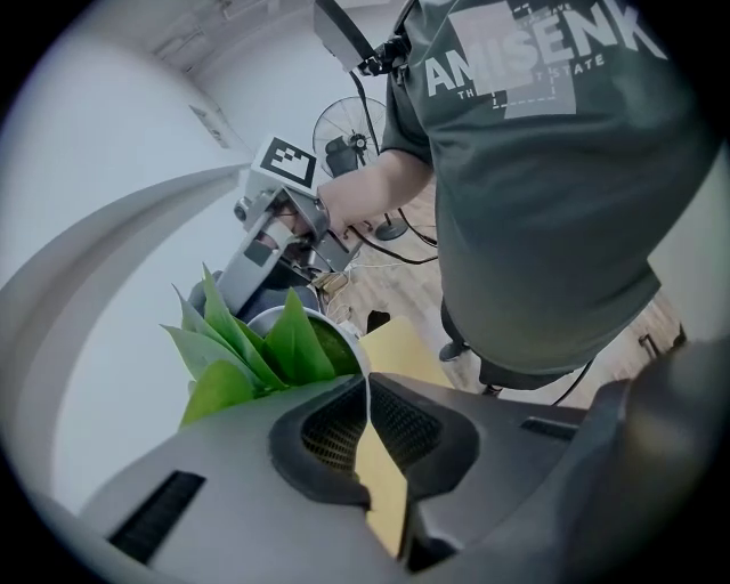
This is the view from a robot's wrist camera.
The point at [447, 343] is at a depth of 106.3 centimeters.
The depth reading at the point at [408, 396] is 7.3 centimeters.
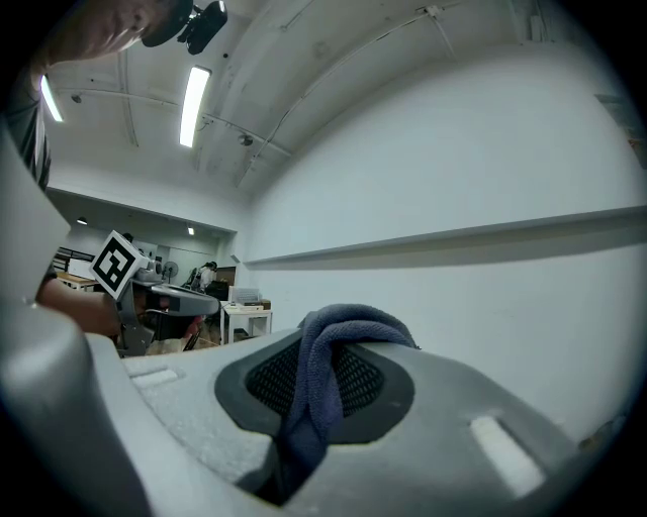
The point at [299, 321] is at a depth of 151.5 centimeters.
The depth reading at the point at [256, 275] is 253.2 centimeters.
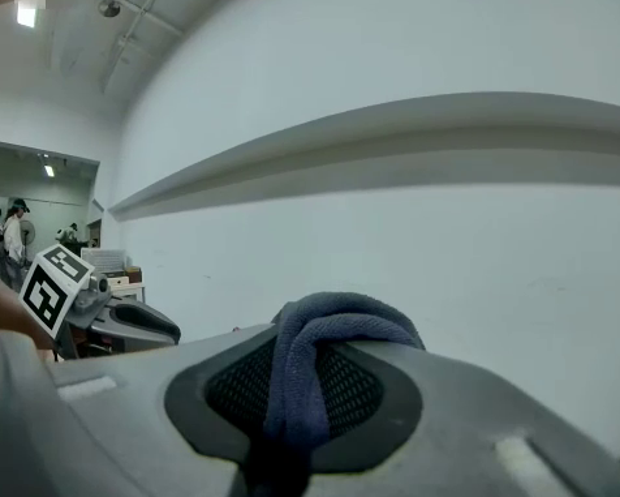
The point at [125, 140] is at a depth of 140.1 centimeters.
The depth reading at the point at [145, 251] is 129.7 centimeters.
